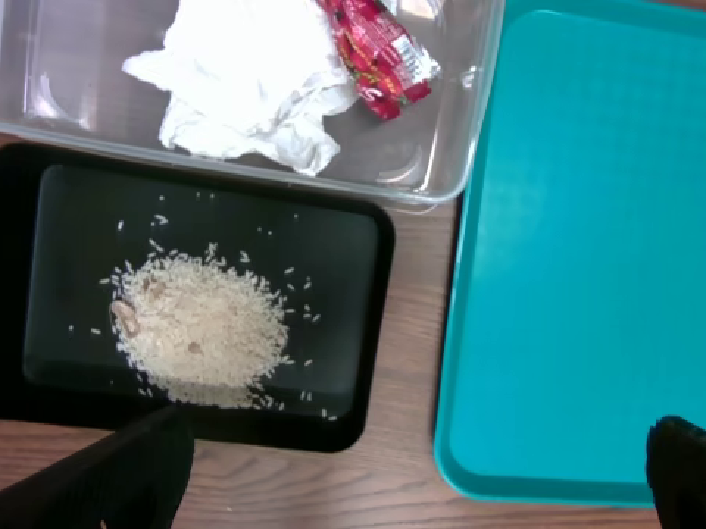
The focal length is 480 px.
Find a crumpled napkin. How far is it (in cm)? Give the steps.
Pixel: (246, 88)
Edges: (134, 56), (356, 96)
Span in the image = √((356 - 134)² + (96 - 56)²) = 226 px
Actual span ≈ 15.5 cm
Distance from the camera = focal length · actual span / span in the image = 480 · 15.5 / 226 = 32.9 cm
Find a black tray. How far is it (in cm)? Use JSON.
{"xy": [9, 296], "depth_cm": 34.1}
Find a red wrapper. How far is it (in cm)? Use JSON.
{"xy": [378, 52], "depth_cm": 33.7}
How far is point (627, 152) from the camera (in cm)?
39.4
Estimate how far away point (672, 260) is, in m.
0.407
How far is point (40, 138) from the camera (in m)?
0.305
